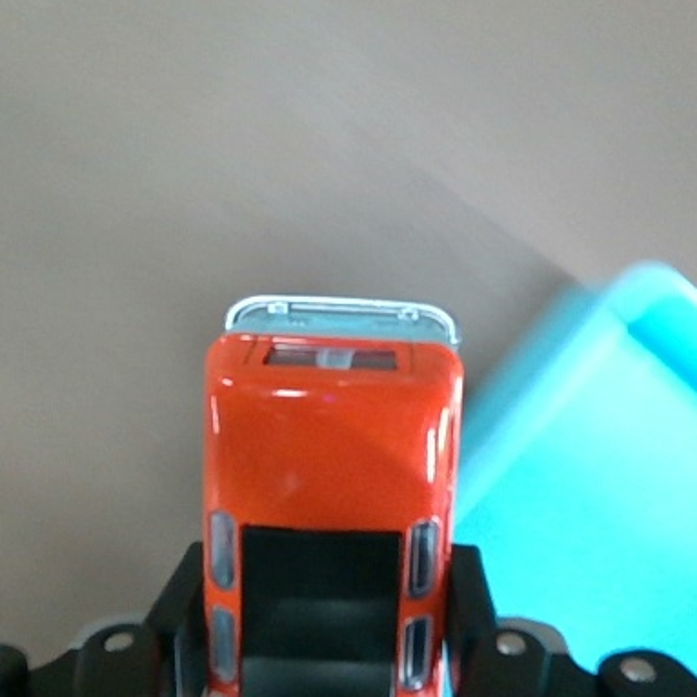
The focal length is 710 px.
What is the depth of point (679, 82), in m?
0.335
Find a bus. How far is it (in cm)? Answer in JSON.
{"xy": [333, 393], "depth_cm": 11.9}
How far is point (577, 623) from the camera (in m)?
0.366
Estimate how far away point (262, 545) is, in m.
0.123
